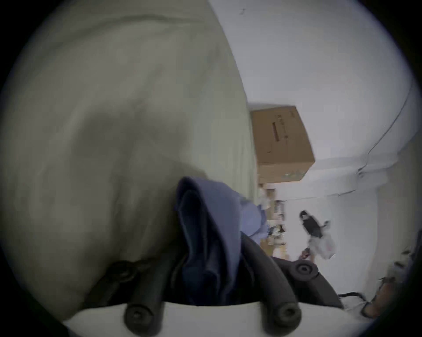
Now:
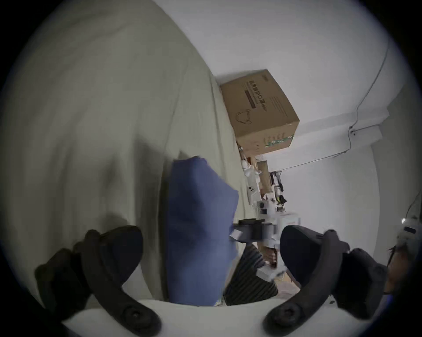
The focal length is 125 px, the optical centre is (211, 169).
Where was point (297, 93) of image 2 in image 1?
[317, 131]
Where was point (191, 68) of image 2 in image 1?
[241, 101]
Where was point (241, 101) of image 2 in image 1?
[267, 132]
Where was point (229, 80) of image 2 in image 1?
[259, 109]
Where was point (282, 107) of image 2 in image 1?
[302, 145]
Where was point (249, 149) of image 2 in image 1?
[264, 176]
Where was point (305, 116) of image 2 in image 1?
[320, 154]
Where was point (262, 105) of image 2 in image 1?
[285, 140]
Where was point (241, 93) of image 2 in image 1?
[268, 124]
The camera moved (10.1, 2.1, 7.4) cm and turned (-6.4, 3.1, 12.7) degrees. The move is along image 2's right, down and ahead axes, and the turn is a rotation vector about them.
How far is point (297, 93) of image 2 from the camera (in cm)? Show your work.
Same point in image 1: (317, 131)
Lens distortion: too large to triangulate
Depth: about 108.7 cm
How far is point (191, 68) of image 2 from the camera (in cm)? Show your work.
Same point in image 1: (241, 101)
Lens distortion: too large to triangulate
Depth: about 35.6 cm
